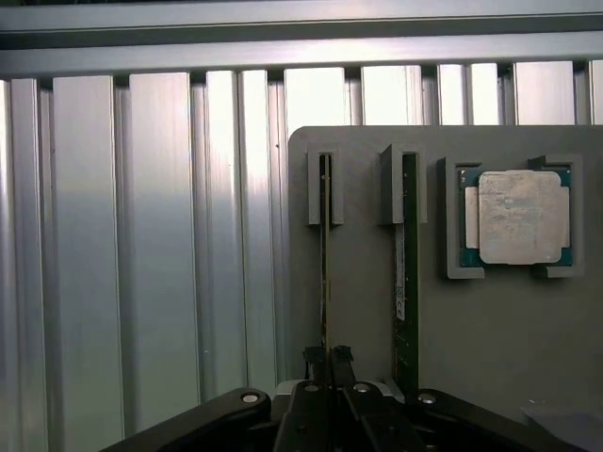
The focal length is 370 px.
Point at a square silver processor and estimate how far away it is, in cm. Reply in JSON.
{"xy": [524, 204], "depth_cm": 16.8}
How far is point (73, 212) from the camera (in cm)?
18.8
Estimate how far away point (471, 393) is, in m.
0.180
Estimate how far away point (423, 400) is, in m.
0.097
